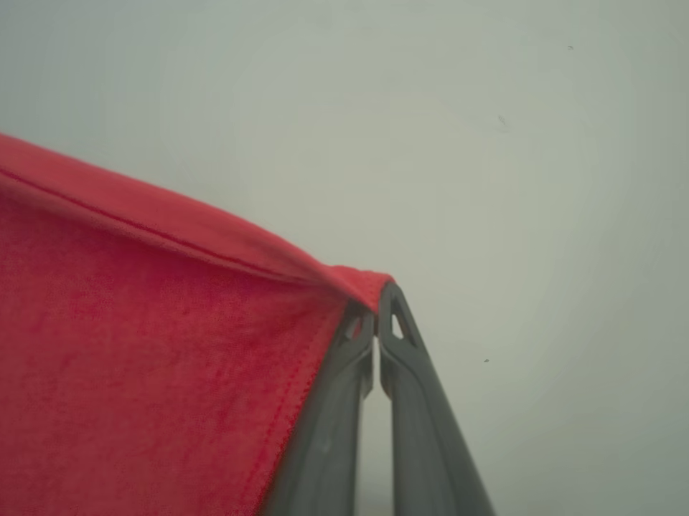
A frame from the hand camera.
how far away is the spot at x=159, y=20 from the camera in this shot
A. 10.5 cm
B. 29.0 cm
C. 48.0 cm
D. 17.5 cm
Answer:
C
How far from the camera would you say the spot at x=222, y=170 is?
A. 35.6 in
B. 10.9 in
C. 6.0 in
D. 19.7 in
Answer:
D
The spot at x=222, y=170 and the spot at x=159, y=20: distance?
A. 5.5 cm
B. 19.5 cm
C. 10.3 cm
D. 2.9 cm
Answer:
B
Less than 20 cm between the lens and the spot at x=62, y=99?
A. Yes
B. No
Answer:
B
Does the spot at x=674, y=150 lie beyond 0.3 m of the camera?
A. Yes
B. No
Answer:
A
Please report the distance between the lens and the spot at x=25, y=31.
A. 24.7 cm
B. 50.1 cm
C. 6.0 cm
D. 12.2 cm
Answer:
B
